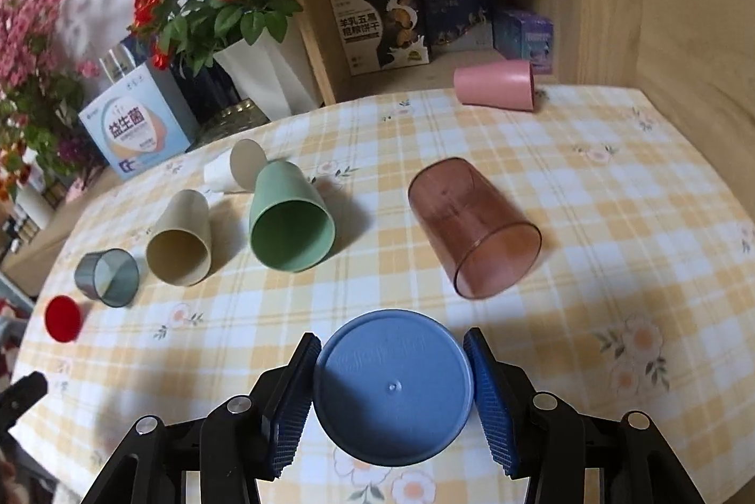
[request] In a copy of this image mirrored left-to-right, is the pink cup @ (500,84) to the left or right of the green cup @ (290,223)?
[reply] left
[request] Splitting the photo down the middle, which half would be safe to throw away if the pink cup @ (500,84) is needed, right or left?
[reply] left
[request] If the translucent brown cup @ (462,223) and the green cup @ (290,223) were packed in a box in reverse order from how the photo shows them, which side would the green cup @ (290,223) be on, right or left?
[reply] right
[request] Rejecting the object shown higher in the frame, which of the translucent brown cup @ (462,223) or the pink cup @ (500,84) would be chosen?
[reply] the translucent brown cup
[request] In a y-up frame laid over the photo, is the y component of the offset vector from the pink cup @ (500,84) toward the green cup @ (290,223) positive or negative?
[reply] negative
